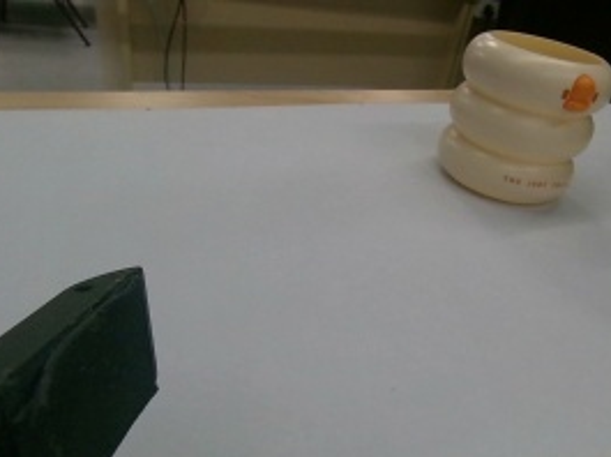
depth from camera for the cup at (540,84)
0.311 m.
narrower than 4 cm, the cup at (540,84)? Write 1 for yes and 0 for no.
0
